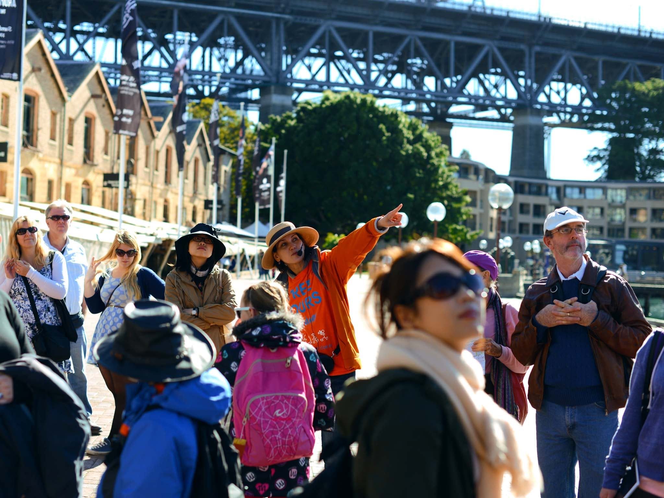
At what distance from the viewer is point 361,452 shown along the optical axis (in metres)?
2.24

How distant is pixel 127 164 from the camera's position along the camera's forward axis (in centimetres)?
4009

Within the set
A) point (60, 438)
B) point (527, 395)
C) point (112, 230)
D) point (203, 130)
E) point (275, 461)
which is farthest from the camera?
point (203, 130)

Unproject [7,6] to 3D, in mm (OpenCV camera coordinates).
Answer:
(-4996, -3729, 11406)

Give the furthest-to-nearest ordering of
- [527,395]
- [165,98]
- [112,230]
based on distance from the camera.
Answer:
[165,98], [112,230], [527,395]

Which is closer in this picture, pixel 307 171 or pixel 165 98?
pixel 307 171

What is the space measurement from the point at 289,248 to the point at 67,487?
2754mm

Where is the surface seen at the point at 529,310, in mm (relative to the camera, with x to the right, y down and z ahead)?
(1221, 378, 4582)

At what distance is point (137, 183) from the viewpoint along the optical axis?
41469mm

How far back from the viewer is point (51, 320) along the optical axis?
6094 millimetres

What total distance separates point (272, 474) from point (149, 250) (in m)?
25.5

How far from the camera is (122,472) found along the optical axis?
9.25 feet

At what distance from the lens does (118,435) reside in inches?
118

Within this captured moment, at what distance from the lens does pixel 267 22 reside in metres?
73.1

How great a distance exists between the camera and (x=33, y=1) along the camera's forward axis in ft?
219

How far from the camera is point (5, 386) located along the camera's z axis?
312 cm

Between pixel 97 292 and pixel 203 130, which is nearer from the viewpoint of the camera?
pixel 97 292

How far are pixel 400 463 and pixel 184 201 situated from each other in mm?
49091

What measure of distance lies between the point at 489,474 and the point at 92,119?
3680cm

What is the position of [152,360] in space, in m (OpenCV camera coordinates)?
(-0.71, 0.44, 2.94)

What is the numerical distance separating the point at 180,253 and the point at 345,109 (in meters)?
47.6

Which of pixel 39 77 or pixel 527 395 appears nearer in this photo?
pixel 527 395

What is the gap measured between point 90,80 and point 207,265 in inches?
1278
